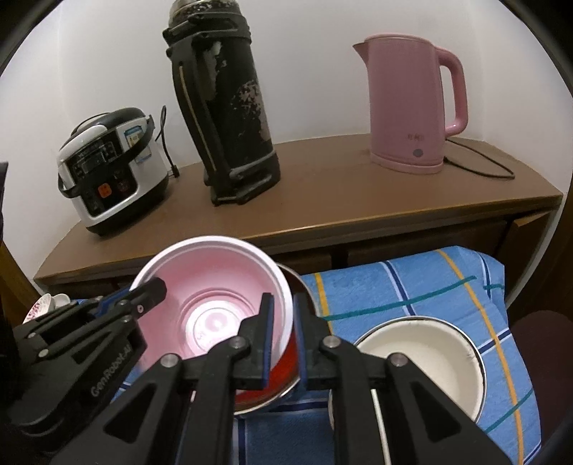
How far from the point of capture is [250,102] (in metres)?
0.24

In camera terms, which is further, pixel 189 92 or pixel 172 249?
pixel 189 92

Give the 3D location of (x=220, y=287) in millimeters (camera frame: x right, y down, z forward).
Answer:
(-46, 33, 162)

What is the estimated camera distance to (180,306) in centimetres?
15.8

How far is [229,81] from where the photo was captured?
207 millimetres

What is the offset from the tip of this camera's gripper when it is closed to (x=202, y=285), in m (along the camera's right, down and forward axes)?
(-0.061, -0.005, 0.032)

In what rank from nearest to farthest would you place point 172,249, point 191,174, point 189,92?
1. point 172,249
2. point 189,92
3. point 191,174

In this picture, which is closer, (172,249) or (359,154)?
(172,249)

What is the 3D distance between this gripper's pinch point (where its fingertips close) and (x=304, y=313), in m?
0.03

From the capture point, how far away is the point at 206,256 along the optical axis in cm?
15.2

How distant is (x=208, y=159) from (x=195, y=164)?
334mm

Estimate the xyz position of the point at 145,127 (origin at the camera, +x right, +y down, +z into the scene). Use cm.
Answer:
(-23.6, -20.6, 29.2)

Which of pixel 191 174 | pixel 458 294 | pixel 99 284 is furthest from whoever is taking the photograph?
pixel 191 174

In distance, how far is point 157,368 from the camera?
2.36 inches

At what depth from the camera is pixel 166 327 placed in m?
0.14

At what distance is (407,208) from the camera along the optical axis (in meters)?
0.22

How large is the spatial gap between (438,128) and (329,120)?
1.050ft

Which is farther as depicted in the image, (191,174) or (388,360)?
(191,174)

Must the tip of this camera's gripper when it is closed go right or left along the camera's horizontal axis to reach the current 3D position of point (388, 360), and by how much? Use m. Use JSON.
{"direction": "right", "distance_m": 0.038}

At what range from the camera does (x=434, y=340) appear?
0.12m

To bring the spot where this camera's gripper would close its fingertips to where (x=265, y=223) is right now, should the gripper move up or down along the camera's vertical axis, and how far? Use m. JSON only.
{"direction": "up", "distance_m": 0.060}

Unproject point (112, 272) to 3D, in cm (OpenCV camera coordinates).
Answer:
(-25.1, 4.2, 25.7)

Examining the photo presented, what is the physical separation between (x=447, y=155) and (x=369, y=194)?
0.938 ft

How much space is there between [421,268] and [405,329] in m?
0.11

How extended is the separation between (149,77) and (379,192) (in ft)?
2.07

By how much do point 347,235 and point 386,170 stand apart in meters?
0.17

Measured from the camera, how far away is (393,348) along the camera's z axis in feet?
0.42
